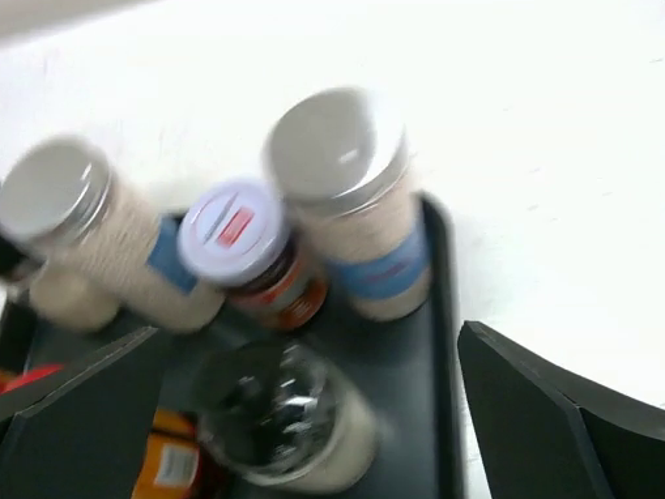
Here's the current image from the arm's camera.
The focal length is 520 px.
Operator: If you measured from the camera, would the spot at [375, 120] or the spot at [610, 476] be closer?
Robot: The spot at [610, 476], by the look of it.
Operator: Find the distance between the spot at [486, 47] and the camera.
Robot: Around 41.6cm.
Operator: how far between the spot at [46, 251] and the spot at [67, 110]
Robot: 33.3cm
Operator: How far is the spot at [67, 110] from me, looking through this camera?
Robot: Depth: 52.7cm.
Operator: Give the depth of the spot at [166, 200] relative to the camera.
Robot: Somewhere near 43.2cm.
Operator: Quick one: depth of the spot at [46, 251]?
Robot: I'd say 25.6cm.
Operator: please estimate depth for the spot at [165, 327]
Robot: I'd estimate 37.1cm.
